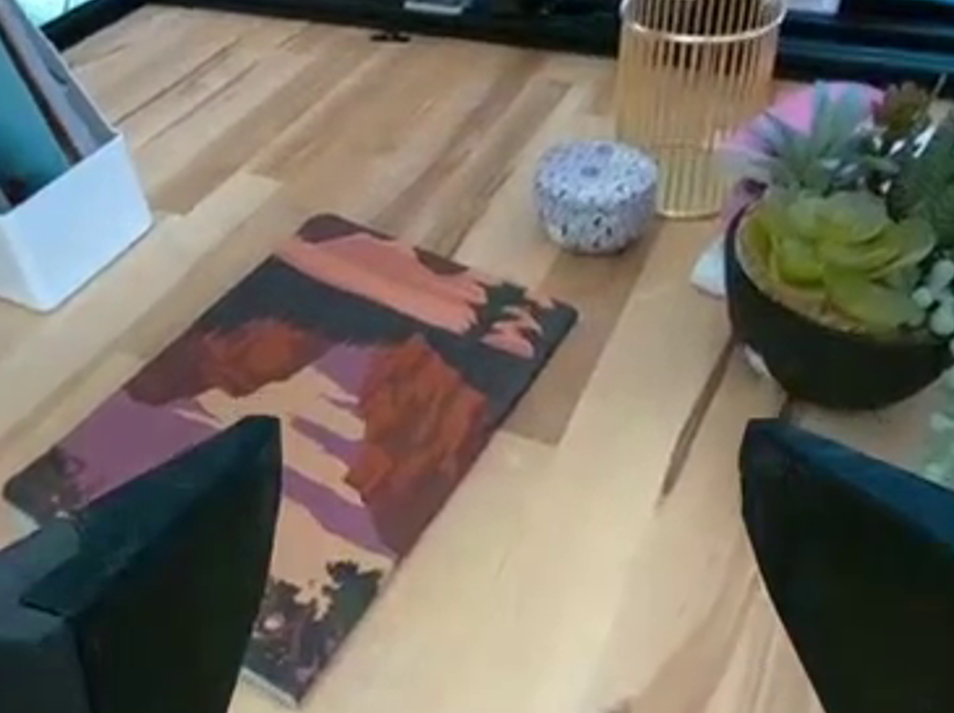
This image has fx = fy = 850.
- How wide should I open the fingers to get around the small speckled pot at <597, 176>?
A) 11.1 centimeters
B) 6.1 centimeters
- B
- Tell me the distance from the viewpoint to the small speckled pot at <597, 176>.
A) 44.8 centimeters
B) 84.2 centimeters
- A
